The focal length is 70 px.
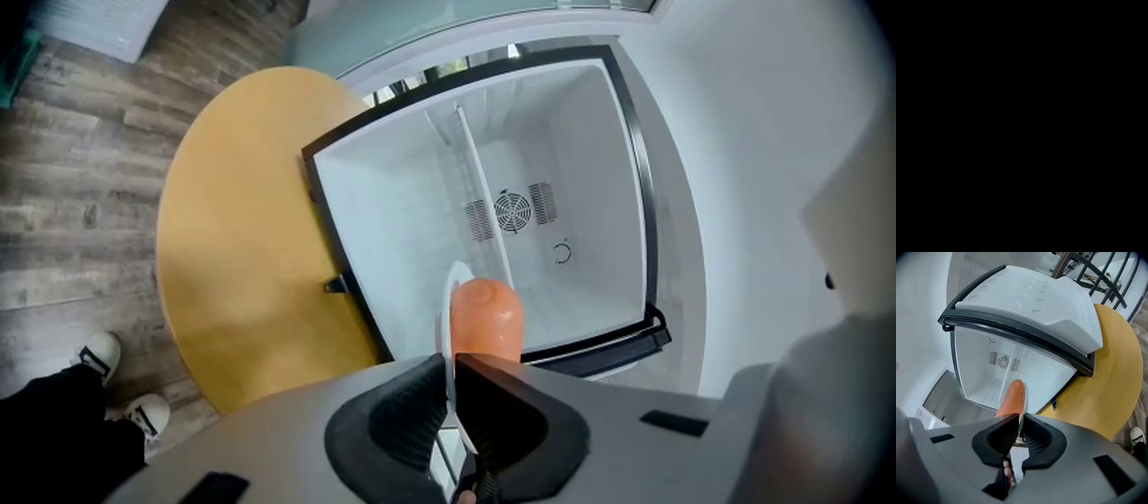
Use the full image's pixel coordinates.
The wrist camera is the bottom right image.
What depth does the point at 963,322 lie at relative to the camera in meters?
0.116

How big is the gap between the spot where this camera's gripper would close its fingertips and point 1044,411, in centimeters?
33.8

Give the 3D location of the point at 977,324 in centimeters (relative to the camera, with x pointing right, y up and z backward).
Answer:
(-9.2, 10.8, -11.9)

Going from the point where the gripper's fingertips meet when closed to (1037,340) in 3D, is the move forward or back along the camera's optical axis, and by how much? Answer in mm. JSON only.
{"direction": "forward", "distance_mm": 28}

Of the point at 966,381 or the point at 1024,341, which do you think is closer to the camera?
the point at 1024,341

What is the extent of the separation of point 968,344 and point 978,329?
0.151m

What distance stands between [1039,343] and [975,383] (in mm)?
431

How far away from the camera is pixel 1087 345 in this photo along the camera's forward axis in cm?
12.8

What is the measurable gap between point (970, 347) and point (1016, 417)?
1.037 ft

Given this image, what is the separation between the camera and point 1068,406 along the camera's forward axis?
24.7 centimetres

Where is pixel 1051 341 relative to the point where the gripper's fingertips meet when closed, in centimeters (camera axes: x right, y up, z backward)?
(6.5, 12.5, -2.7)

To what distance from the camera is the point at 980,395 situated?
405 mm

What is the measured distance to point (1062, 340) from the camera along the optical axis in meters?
0.140

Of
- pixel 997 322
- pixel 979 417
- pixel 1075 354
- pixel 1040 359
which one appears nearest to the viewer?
pixel 997 322

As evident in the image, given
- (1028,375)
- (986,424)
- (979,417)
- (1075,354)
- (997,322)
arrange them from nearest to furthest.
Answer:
(986,424)
(997,322)
(1075,354)
(1028,375)
(979,417)

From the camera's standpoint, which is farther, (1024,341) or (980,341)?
(980,341)

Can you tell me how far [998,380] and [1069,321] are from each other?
509 mm

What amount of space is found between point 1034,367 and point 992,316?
1.196 feet

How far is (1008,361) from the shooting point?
42.3 cm

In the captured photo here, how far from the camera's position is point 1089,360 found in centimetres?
15.8

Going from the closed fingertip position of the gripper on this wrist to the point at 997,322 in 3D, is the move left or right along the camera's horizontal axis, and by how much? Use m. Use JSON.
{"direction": "left", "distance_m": 0.040}

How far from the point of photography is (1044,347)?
14.2 centimetres

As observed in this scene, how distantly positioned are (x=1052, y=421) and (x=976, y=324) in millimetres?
210

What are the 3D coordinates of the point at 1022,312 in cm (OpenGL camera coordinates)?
(0.0, 13.6, -12.4)

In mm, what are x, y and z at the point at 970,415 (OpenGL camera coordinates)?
(-2193, -1612, -2620)

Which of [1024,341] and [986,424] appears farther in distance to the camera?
[1024,341]

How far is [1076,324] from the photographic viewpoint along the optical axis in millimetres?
100
